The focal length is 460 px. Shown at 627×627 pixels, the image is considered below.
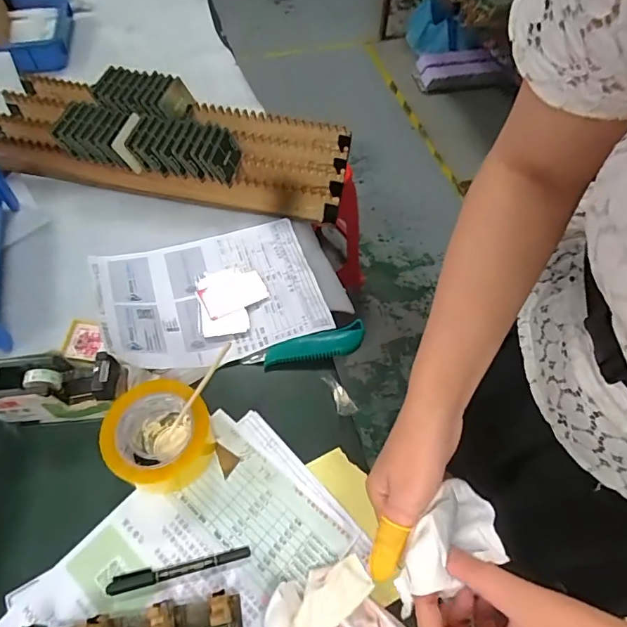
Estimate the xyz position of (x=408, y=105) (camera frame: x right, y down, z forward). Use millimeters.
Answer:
(406, -894, 2006)

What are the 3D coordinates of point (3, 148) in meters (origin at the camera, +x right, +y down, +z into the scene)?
(-0.466, -0.248, 0.689)

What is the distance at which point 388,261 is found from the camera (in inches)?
63.05

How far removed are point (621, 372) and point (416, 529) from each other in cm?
18.4

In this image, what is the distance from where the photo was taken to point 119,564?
1.493 feet

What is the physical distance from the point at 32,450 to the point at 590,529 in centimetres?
62.8

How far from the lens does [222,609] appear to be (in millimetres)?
381

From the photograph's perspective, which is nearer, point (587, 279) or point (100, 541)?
point (587, 279)

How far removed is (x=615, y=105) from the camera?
9.53 inches

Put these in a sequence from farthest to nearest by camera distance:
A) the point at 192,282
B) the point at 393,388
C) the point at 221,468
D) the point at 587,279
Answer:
the point at 393,388
the point at 192,282
the point at 221,468
the point at 587,279

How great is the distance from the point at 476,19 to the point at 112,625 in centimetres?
181.5

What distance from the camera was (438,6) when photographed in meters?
2.15

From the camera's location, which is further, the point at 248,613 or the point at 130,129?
the point at 130,129

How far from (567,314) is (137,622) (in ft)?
1.53

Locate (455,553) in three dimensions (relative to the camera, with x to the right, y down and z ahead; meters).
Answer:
(0.095, 0.160, 0.310)

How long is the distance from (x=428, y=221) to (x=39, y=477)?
1493mm

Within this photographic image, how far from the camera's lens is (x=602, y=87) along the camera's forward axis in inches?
9.28

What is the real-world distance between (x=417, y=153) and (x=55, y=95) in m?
1.42

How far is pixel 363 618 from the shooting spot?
0.42 meters

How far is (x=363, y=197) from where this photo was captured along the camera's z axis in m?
1.73

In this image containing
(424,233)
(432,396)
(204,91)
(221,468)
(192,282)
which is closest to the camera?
(432,396)

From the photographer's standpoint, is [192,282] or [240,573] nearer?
[240,573]

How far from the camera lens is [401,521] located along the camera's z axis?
32.5cm
